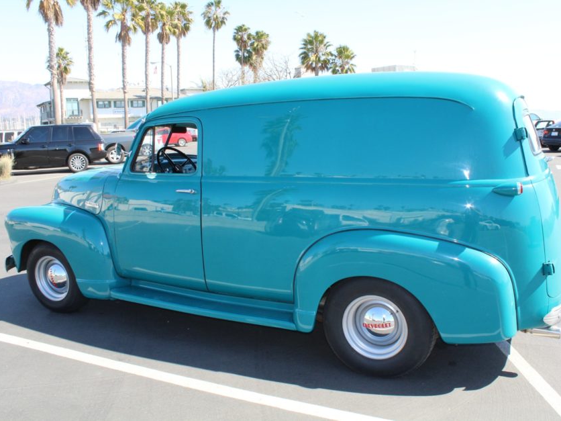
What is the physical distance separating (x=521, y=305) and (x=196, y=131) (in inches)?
114

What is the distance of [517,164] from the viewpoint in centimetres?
342

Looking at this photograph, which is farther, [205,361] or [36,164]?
[36,164]

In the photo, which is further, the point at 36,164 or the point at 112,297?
the point at 36,164

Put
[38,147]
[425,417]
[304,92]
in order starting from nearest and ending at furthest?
1. [425,417]
2. [304,92]
3. [38,147]

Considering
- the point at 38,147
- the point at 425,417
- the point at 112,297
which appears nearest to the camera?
the point at 425,417

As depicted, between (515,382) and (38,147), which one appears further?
(38,147)

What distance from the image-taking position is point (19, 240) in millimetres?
5310

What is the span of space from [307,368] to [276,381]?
0.99 feet

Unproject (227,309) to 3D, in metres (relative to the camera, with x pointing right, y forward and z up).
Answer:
(-0.43, 4.23, -0.80)

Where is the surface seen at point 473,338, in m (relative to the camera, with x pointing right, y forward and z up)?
(1.28, 3.42, -0.85)

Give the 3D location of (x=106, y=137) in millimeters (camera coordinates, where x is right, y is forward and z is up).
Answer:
(-7481, 22431, 3116)

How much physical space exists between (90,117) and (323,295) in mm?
73345

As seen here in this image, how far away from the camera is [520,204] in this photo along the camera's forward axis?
333 cm

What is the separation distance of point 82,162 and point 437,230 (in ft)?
59.7

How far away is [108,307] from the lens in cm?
554

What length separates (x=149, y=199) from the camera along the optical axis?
4617 mm

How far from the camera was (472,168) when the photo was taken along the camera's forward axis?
341 centimetres

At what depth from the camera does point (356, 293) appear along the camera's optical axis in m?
3.73

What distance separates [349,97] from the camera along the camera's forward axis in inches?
151

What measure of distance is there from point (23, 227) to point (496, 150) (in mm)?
4443

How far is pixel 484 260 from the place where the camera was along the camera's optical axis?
3.29m

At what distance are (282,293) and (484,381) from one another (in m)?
1.62
